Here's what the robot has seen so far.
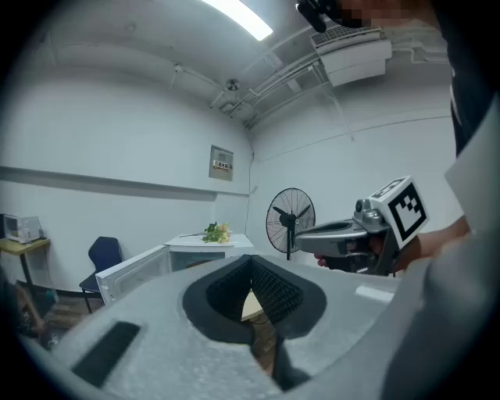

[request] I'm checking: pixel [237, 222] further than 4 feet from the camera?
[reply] yes
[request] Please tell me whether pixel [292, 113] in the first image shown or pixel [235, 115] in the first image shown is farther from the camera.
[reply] It's pixel [235, 115] in the first image shown.
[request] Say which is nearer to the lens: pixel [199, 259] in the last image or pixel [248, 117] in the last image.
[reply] Pixel [199, 259] in the last image is the nearer one.
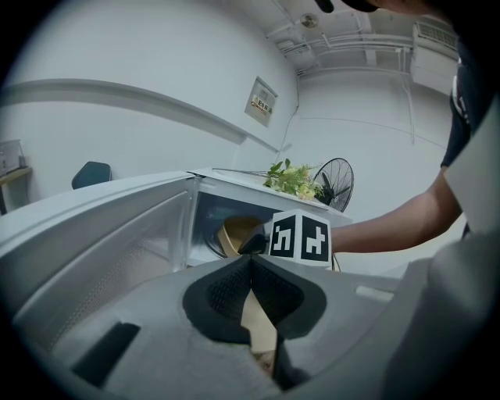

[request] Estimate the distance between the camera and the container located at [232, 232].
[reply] The camera is 1.2 feet from the container located at [232, 232].
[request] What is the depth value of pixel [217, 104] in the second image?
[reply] About 3.3 feet from the camera.
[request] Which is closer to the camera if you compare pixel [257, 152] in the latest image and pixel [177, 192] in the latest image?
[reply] Pixel [177, 192] in the latest image is nearer the lens.
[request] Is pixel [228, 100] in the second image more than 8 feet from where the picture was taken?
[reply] no
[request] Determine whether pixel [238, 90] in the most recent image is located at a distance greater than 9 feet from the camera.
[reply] no
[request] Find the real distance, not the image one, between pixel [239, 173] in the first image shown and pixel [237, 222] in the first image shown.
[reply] That's roughly 3.1 feet.
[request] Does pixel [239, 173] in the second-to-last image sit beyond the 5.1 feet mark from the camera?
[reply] yes
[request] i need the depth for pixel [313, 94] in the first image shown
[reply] Around 5.2 feet.
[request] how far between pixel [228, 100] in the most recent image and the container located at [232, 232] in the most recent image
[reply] Best guess: 4.5 feet.
